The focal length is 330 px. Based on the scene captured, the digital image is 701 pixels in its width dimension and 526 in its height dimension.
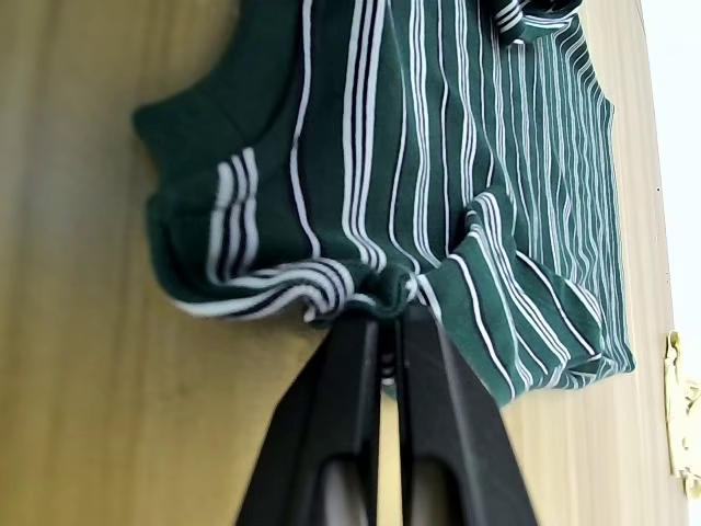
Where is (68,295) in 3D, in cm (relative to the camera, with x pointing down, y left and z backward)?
(0.4, 7.1, -8.1)

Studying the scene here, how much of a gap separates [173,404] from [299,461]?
5.8cm

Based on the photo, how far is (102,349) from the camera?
85 millimetres

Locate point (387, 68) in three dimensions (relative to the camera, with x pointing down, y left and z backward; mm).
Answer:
(-77, -11, -122)

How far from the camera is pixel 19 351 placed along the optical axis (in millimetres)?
75

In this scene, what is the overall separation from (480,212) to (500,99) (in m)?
0.10

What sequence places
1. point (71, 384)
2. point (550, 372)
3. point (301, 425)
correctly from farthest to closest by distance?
1. point (550, 372)
2. point (71, 384)
3. point (301, 425)

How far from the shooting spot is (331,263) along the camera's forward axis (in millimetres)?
96

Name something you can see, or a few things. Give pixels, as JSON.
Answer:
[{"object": "T-shirt", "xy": [362, 288]}]

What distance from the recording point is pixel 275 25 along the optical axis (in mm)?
102

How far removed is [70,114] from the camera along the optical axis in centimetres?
8.5

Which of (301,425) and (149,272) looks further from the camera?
(149,272)

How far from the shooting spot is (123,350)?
8.8 centimetres

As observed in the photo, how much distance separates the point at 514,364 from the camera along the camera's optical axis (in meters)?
0.16

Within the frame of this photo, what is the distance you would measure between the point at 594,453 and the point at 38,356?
15.81 inches

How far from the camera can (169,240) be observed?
89mm

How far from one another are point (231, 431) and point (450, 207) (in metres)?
0.13

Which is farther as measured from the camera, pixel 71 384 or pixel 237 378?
pixel 237 378
